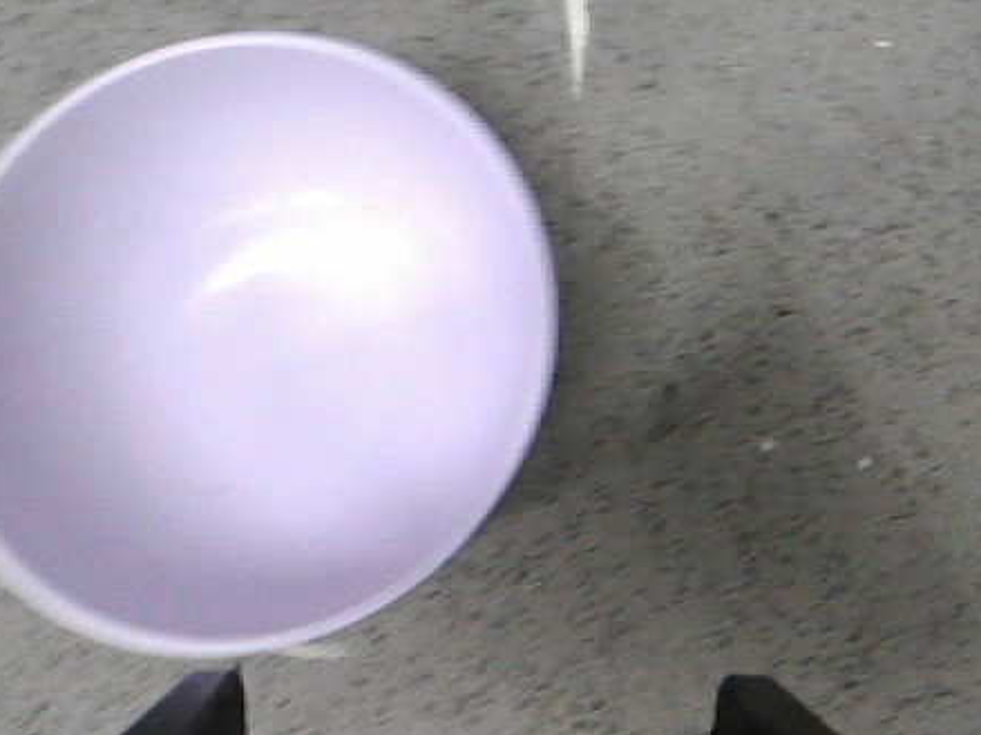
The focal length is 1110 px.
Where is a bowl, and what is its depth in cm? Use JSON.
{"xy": [235, 351], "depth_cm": 28.4}
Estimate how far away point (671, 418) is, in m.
0.284
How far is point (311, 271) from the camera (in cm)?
28.4
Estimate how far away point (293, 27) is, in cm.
30.8
